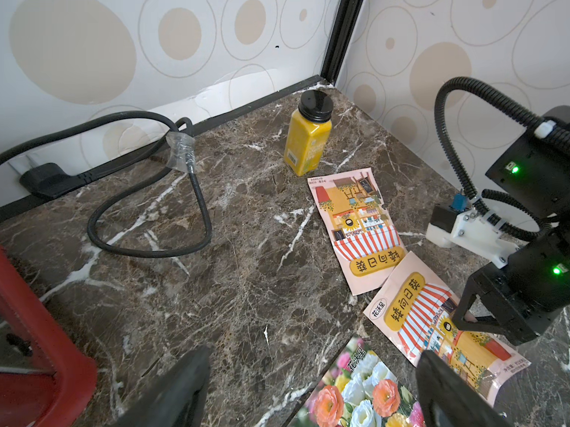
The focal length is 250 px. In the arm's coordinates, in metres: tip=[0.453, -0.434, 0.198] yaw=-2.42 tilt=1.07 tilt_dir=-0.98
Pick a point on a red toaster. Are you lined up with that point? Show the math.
Red toaster: pixel (14, 347)
Spot straight below the gripper: (266, 385)
Offset right in the picture ≈ -0.172 m
Offset up in the picture ≈ 0.016 m
Picture right, in the arm's axes = (cos(yaw), sin(yaw)) = (cos(-2.42), sin(-2.42)) = (-0.751, -0.661)
Picture up, in the arm's axes = (-sin(yaw), cos(yaw)) = (0.661, -0.751)
Move = offset right · picture right + offset up · picture up = -0.172 · (-0.751, -0.661) + 0.016 · (0.661, -0.751) = (0.140, 0.102) m
Goal = tip + move = (0.453, -0.434) + (0.140, 0.102) = (0.593, -0.332) m
Length of the move = √(0.140² + 0.102²) = 0.173 m
Lined up (within 0.02 m)? 0.173 ≥ 0.02, so no
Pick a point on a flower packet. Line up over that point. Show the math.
Flower packet: pixel (357, 400)
Spot straight below the gripper: (266, 385)
Offset right in the picture ≈ 0.094 m
Offset up in the picture ≈ -0.012 m
Picture right, in the arm's axes = (cos(yaw), sin(yaw)) = (cos(-2.42), sin(-2.42)) = (-0.751, -0.661)
Picture up, in the arm's axes = (-sin(yaw), cos(yaw)) = (0.661, -0.751)
Move = offset right · picture right + offset up · picture up = 0.094 · (-0.751, -0.661) + (-0.012) · (0.661, -0.751) = (-0.079, -0.053) m
Goal = tip + move = (0.453, -0.434) + (-0.079, -0.053) = (0.374, -0.487) m
Length of the move = √((-0.079)² + (-0.053)²) = 0.095 m
Lined up already (within 0.02 m)? 0.095 ≥ 0.02, so no
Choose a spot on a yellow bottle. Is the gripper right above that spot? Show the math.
Yellow bottle: pixel (308, 142)
Spot straight below the gripper: (266, 385)
Offset right in the picture ≈ 0.023 m
Offset up in the picture ≈ 0.250 m
Picture right, in the arm's axes = (cos(yaw), sin(yaw)) = (cos(-2.42), sin(-2.42)) = (-0.751, -0.661)
Picture up, in the arm's axes = (-sin(yaw), cos(yaw)) = (0.661, -0.751)
Move = offset right · picture right + offset up · picture up = 0.023 · (-0.751, -0.661) + 0.250 · (0.661, -0.751) = (0.148, -0.203) m
Goal = tip + move = (0.453, -0.434) + (0.148, -0.203) = (0.601, -0.637) m
Length of the move = √(0.148² + (-0.203)²) = 0.251 m
Lined up (within 0.02 m)? 0.251 ≥ 0.02, so no
